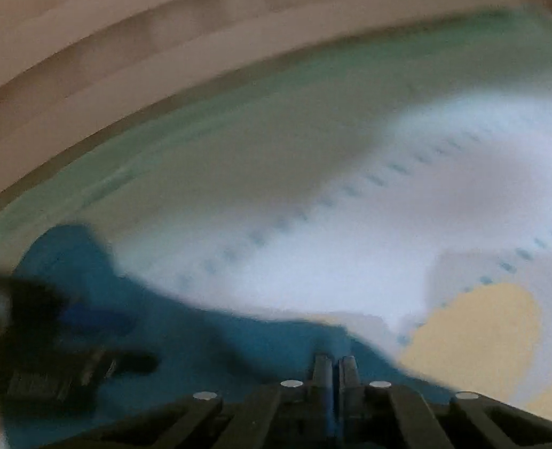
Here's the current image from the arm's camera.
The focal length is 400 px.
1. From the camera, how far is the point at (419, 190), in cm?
From the viewpoint of this photo, the point at (419, 190) is 30.8 cm away.
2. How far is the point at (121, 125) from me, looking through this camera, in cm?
In camera coordinates, the point at (121, 125) has a depth of 58.5 cm.
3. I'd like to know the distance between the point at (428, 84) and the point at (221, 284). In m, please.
The estimated distance from the point at (221, 284) to the point at (428, 84) is 0.417 m.
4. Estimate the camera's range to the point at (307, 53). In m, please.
Relative to the camera, the point at (307, 53) sits at a depth of 0.633 m.
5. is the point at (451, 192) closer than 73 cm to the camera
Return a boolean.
True
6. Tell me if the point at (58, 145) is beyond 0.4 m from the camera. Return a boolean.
True
